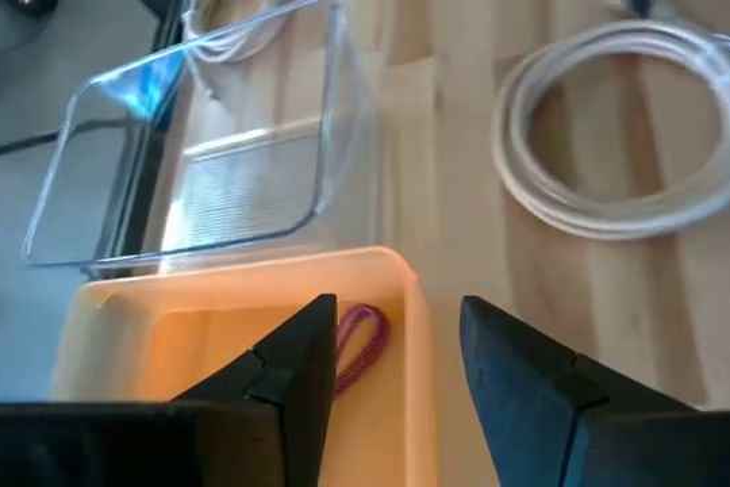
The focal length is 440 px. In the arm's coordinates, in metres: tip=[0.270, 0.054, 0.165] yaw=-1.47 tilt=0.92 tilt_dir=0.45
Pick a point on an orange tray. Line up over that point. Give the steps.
Orange tray: at (158, 329)
Where the gripper would land: (503, 408)
Error right in the image ≈ -0.266 m
Error up in the image ≈ 0.077 m
Image right, in the arm's axes = (cos(yaw), sin(yaw)) = (cos(-1.47), sin(-1.47)) = (0.101, -0.995)
Image up, in the arm's axes = (-sin(yaw), cos(yaw)) = (0.995, 0.101)
Move = error right · image right + error up · image up = -0.266 · (0.101, -0.995) + 0.077 · (0.995, 0.101) = (0.050, 0.272) m
New position = tip + move = (0.270, 0.054) + (0.050, 0.272) = (0.320, 0.326) m
Length of the move = √(0.050² + 0.272²) = 0.277 m
Lined up to begin with (within 0.02 m)? 0.277 ≥ 0.02, so no
